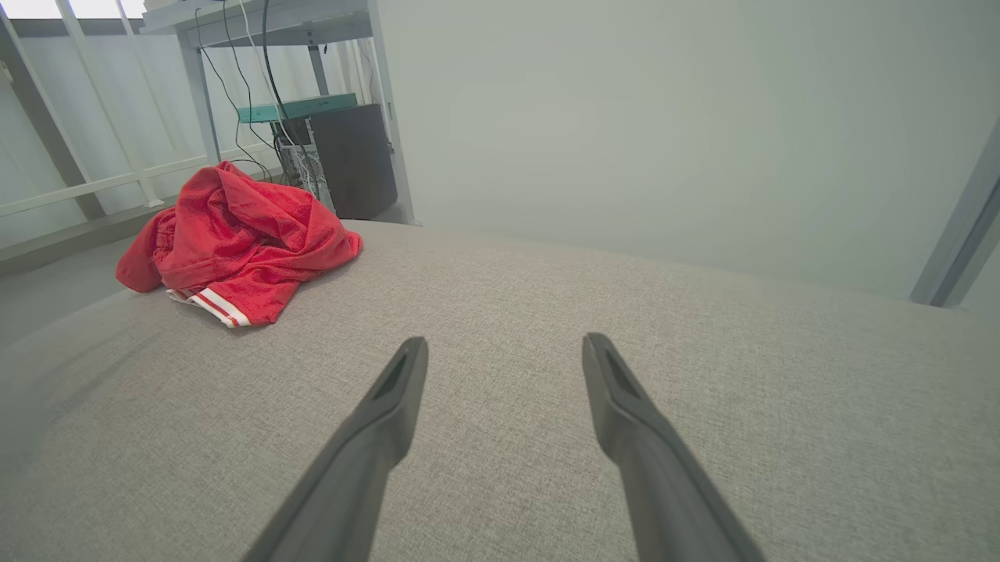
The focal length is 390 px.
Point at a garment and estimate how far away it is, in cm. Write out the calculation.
Location: (248, 239)
Edges: (216, 316), (268, 182)
Span in pixels = √((268 - 216)² + (316 - 182)²) = 144 px
True span ≈ 13.4 cm
Depth = focal length × true span / span in pixels = 390 × 13.4 / 144 = 36.3 cm
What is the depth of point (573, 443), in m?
0.20
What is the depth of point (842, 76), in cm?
47.9
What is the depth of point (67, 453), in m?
0.24
